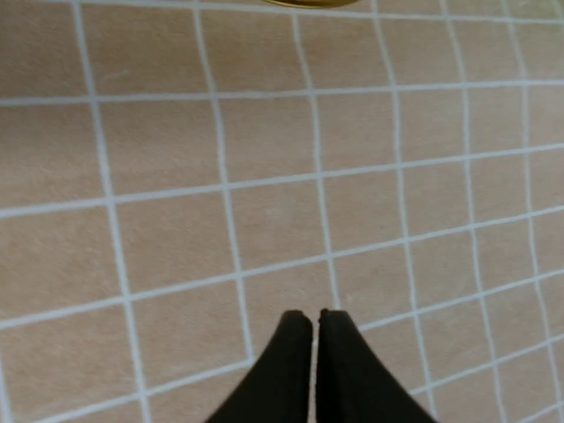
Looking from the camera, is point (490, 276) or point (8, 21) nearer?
point (8, 21)

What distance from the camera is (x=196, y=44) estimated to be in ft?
0.761

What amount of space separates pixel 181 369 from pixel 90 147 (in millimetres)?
98

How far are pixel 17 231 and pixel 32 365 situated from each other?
0.049 metres

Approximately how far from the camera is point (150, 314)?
218mm

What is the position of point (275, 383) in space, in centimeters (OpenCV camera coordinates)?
(-0.1, 2.7, 8.4)

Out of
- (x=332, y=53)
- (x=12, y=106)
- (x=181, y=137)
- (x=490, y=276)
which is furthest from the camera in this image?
(x=490, y=276)

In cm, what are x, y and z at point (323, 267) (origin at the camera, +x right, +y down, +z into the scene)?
(2.0, 2.7, 25.6)

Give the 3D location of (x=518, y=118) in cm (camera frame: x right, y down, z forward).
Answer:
(14.3, -5.6, 31.7)

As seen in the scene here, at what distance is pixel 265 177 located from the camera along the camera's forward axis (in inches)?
9.53

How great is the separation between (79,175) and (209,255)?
2.40 inches

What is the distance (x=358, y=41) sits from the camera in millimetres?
268

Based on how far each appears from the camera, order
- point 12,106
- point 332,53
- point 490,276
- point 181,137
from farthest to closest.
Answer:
1. point 490,276
2. point 332,53
3. point 181,137
4. point 12,106

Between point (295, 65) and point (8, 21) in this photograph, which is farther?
point (295, 65)

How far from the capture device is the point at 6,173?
0.198m

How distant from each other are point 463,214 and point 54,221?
0.209 meters

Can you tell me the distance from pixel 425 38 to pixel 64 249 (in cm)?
21.0

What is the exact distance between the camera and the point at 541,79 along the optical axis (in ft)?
1.079

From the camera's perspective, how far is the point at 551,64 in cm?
33.4

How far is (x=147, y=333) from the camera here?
0.218 meters

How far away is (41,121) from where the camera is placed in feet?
0.667

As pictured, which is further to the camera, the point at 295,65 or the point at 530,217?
the point at 530,217

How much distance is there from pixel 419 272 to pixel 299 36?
0.136 metres
